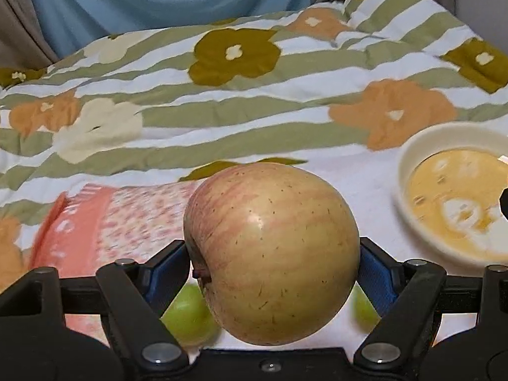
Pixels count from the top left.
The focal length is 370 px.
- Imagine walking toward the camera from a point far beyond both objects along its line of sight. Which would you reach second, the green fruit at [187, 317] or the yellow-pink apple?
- The yellow-pink apple
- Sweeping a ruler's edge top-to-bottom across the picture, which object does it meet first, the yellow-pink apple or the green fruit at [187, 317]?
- The yellow-pink apple
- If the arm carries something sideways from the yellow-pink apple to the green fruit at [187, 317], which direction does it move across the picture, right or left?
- Left
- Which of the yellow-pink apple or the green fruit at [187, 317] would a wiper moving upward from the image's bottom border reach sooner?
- The green fruit
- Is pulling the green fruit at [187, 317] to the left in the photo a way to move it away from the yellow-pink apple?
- Yes
